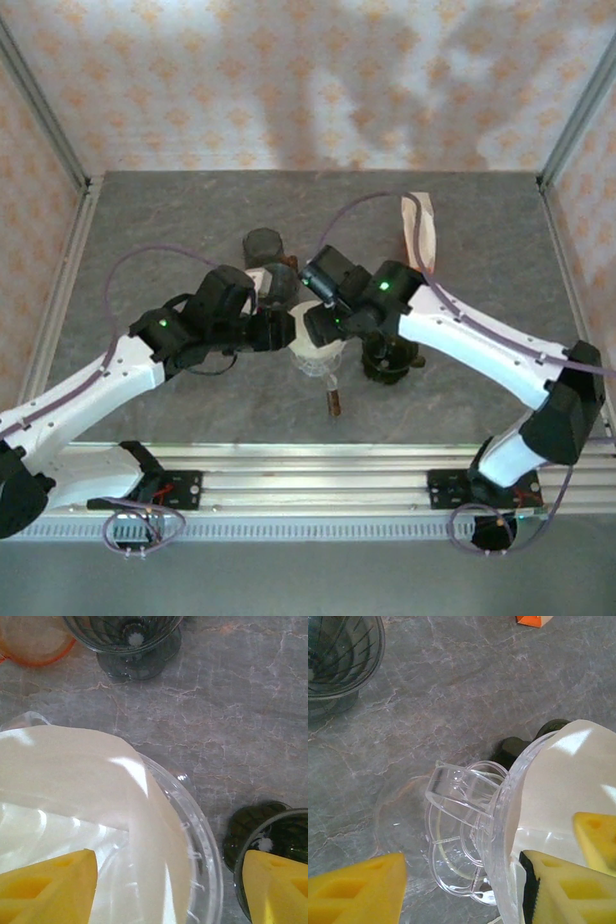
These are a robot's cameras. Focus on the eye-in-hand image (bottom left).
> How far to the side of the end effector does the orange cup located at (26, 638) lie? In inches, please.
Close to 6.3 in to the left.
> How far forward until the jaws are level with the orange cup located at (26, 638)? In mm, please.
242 mm in the pointing direction.
